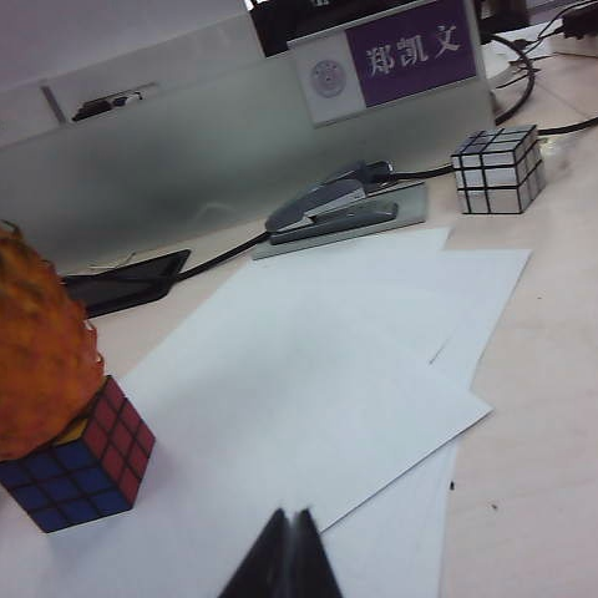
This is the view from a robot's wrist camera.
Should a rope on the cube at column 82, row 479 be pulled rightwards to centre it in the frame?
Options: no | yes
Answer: yes
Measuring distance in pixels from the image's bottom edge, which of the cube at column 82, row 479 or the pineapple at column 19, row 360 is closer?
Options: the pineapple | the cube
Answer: the cube
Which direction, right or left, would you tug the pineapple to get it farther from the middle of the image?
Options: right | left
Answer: left
